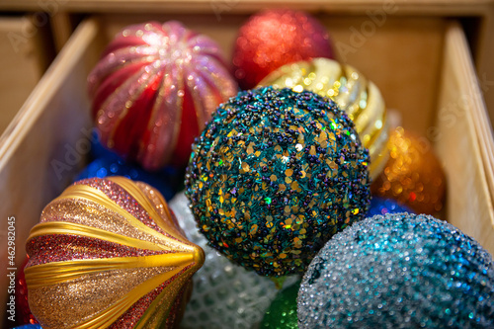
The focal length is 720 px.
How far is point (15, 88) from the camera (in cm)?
50.2
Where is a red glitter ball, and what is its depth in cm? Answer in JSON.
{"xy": [277, 43], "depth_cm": 43.7}
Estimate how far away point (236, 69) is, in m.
0.453
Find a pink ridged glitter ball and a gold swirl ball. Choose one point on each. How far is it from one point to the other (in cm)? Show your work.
Pink ridged glitter ball: pixel (157, 91), depth ≈ 40.1 cm
Gold swirl ball: pixel (344, 97), depth ≈ 37.3 cm
Gap across the image ≈ 10.1 cm
Depth gap = 40.1 - 37.3 = 2.8 cm
Straight-line distance = √(gap across the image² + depth gap²) = √(10.1² + 2.8²) = 10.5 cm
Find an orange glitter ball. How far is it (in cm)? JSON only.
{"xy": [412, 174], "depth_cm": 41.3}
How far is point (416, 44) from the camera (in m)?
0.481
